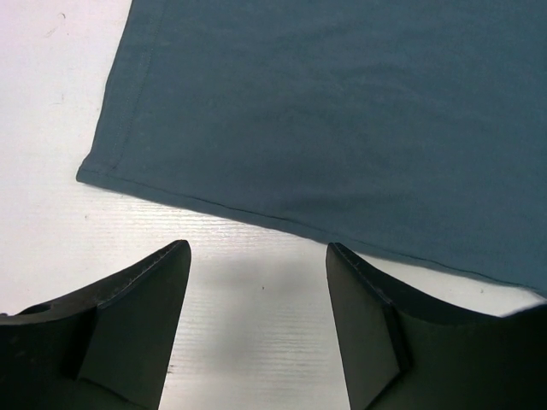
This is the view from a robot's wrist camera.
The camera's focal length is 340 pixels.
* **range to pixel [463, 245]:** 247 mm
* **range to pixel [487, 139]:** 258 mm
* **range to pixel [213, 22]:** 254 mm
* **range to pixel [82, 115]:** 241 mm
